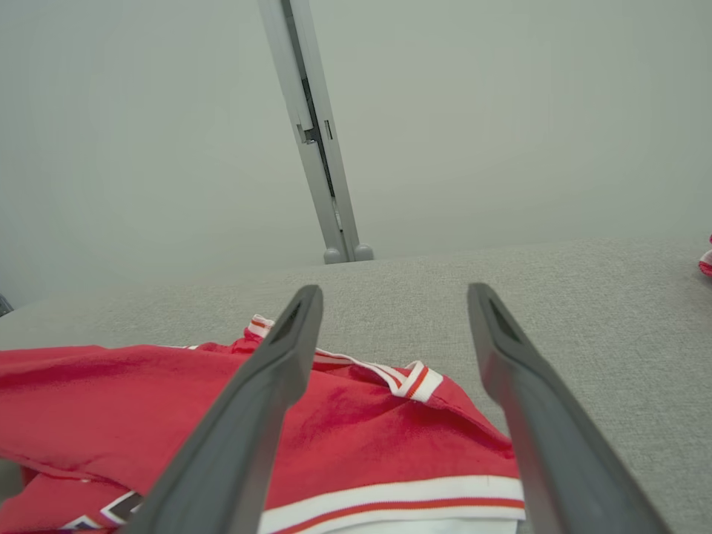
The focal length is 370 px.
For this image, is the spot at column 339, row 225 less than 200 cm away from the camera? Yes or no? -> yes
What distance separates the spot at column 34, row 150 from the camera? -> 81.2 cm
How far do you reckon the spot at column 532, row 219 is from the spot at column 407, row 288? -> 46.7 cm
